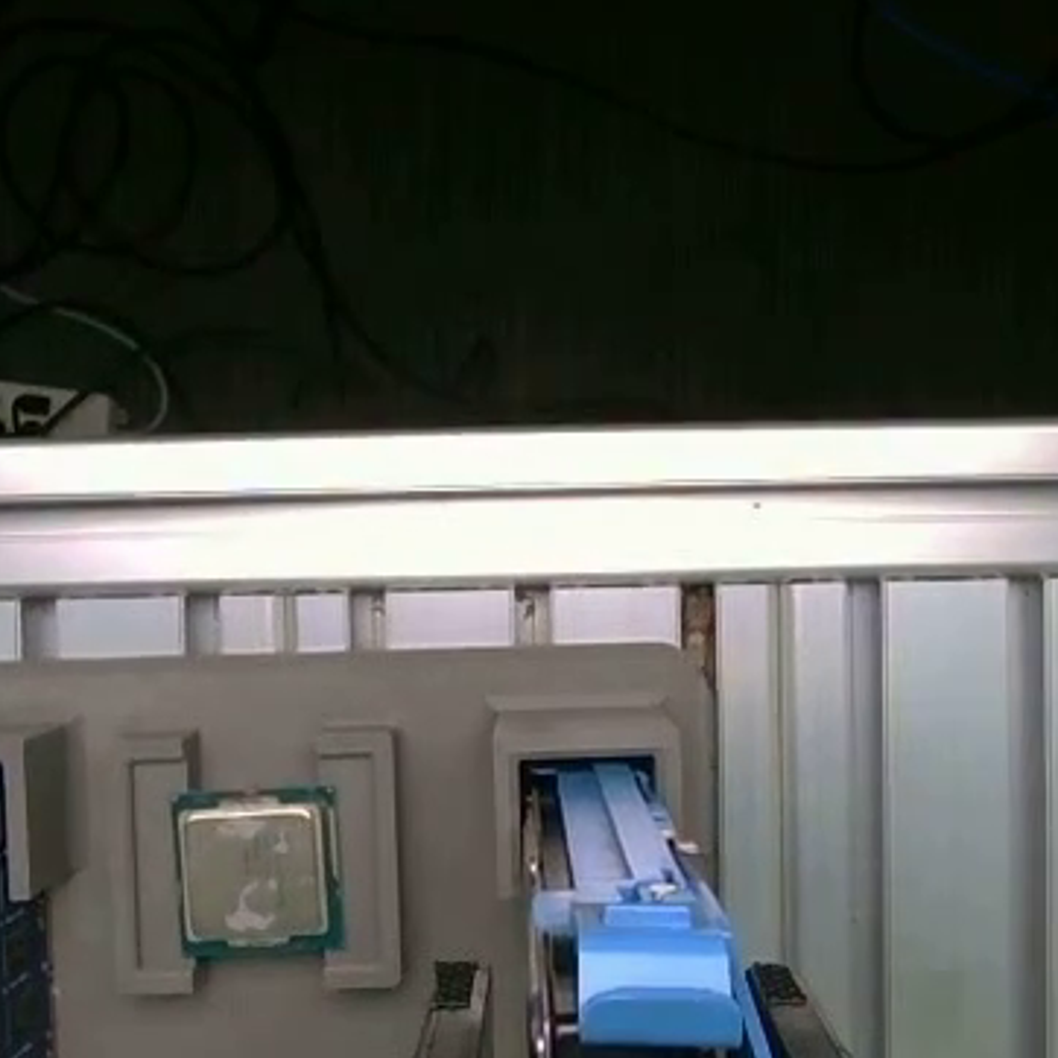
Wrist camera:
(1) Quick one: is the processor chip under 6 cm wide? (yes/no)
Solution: yes
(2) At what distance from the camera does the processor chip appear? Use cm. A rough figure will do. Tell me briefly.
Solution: Around 26 cm.
